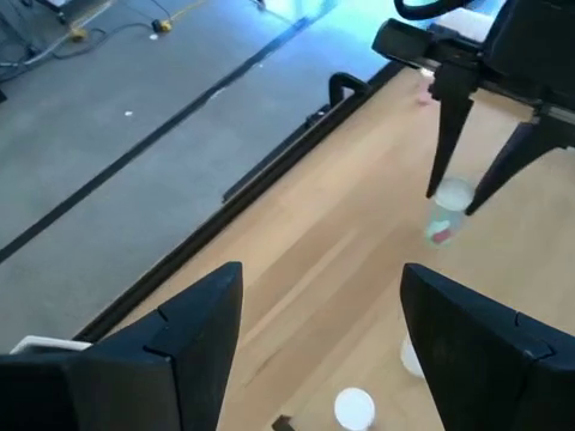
Question: Determine the physical width of the small bottle near (454, 195). Tell me briefly.
Answer: Best guess: 25 millimeters.

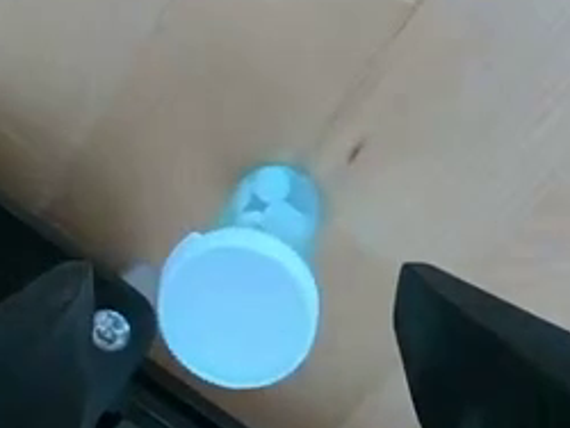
Question: Determine the physical width of the white cap. Tell me briefly.
Answer: Best guess: 27 millimeters.

